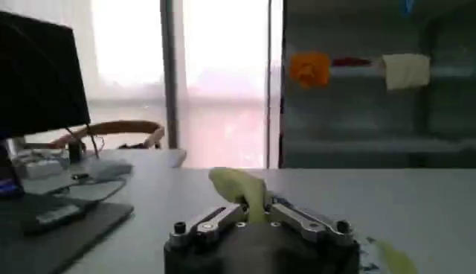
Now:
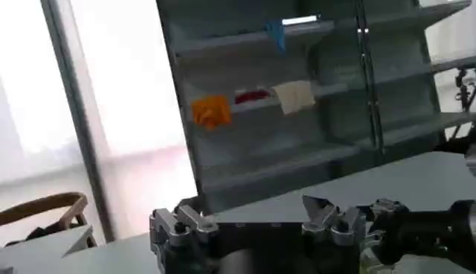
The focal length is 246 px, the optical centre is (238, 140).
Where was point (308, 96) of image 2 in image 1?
[423, 73]
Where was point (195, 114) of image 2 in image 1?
[292, 69]
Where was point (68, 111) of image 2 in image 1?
[160, 45]
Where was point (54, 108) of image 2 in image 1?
[149, 40]
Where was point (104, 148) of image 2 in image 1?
[184, 89]
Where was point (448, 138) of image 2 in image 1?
out of view
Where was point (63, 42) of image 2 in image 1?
out of view
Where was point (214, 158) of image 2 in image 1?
[290, 121]
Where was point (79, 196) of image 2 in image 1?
[159, 127]
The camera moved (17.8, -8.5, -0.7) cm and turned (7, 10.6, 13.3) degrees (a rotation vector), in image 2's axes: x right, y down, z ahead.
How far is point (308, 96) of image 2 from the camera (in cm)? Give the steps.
In image 1: (423, 73)
Lens distortion: small
Corrected for the turn = (423, 73) rotated by (-7, -10.6, -13.3) degrees = (342, 79)
Shift in x = 342 − 308 = 34 px
Pixels from centre = 342 − 238 = 104 px
Depth = (focal length × move right − pixels from centre × move ahead) ÷ shift = (246 × 17.8 − 104 × (-0.7)) ÷ 34 = (4378.8 − (-72.8)) ÷ 34 = 4451.6 ÷ 34 = 130.9 cm
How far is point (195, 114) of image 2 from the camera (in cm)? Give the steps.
In image 1: (292, 69)
Lens distortion: small
Corrected for the turn = (292, 69) rotated by (-7, -10.6, -13.3) degrees = (232, 97)
Shift in x = 232 − 195 = 37 px
Pixels from centre = 232 − 238 = -6 px
Depth = (focal length × move right − pixels from centre × move ahead) ÷ shift = (246 × 17.8 − (-6) × (-0.7)) ÷ 37 = (4378.8 − 4.2) ÷ 37 = 4374.6 ÷ 37 = 118.2 cm
